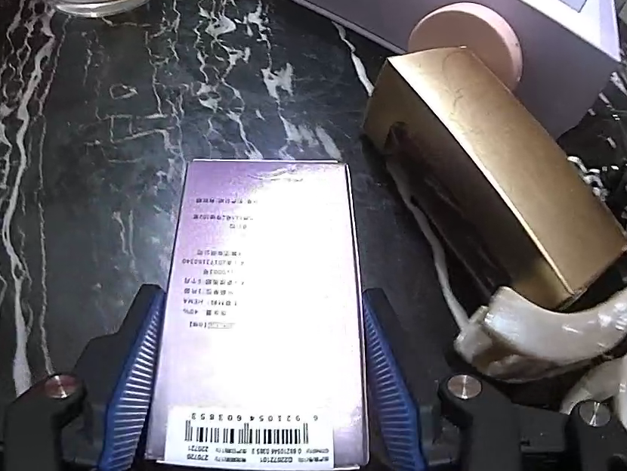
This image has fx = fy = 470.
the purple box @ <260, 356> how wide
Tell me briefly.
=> About 0.048 m.
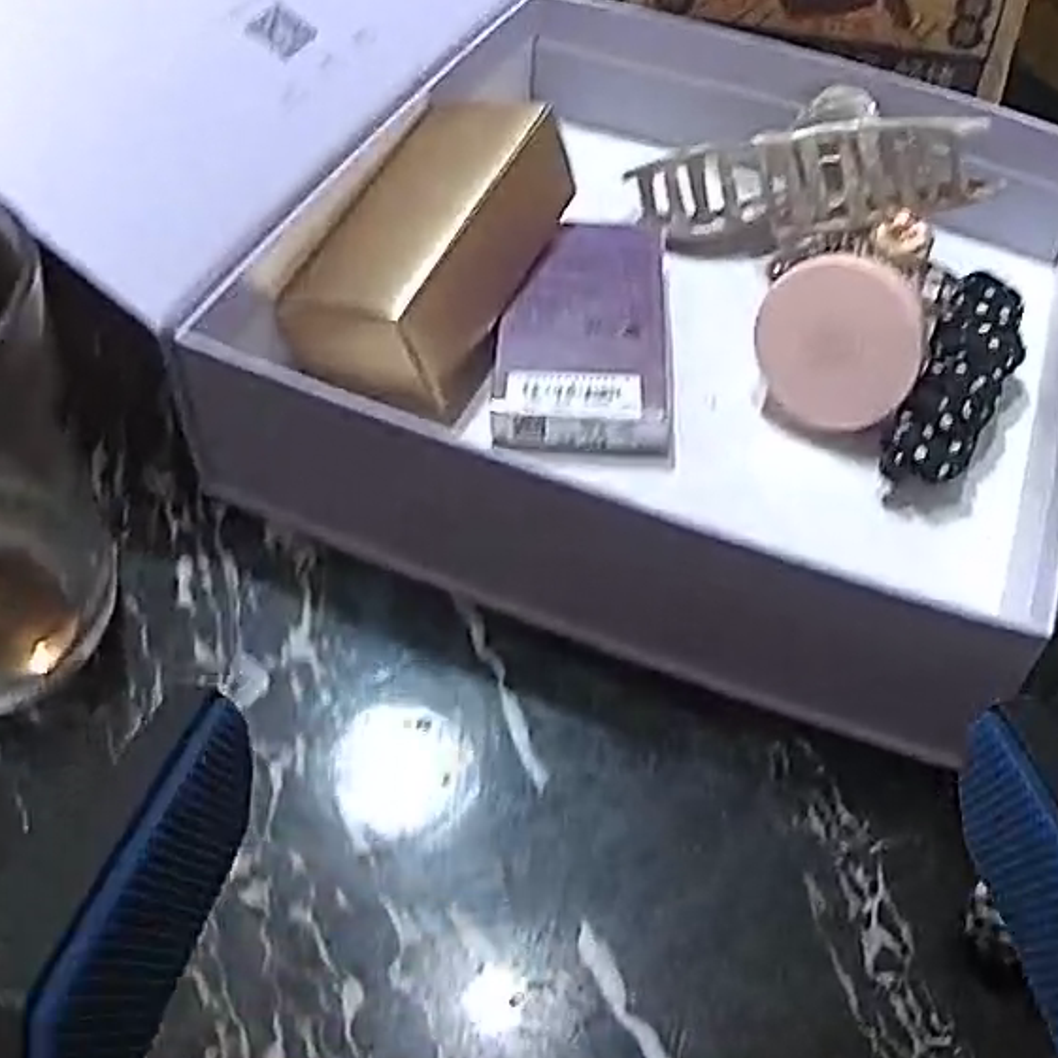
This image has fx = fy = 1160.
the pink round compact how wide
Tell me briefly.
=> About 0.049 m.
